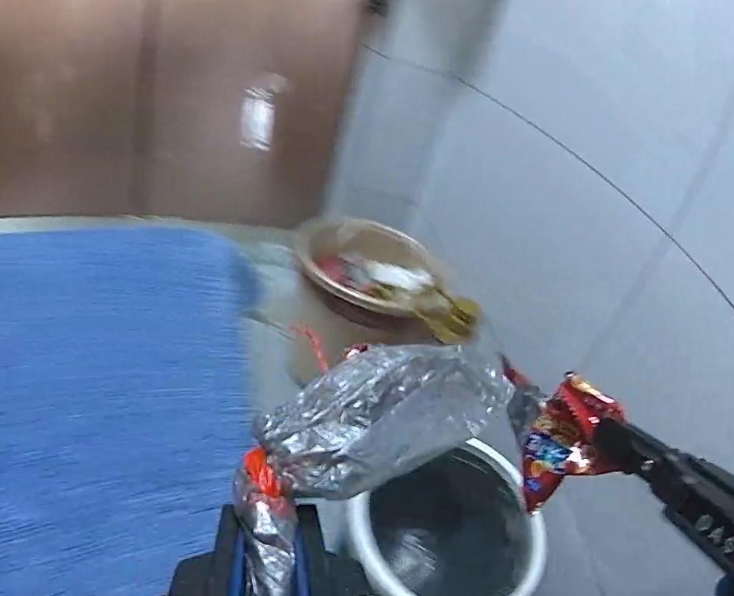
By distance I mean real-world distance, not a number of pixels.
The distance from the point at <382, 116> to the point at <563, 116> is 16.2 inches.
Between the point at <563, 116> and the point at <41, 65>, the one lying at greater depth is the point at <41, 65>.
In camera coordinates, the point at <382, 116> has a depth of 35.7 inches.
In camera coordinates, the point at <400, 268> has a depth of 35.0 inches.
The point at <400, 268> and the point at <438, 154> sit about 10.4 inches from each other.
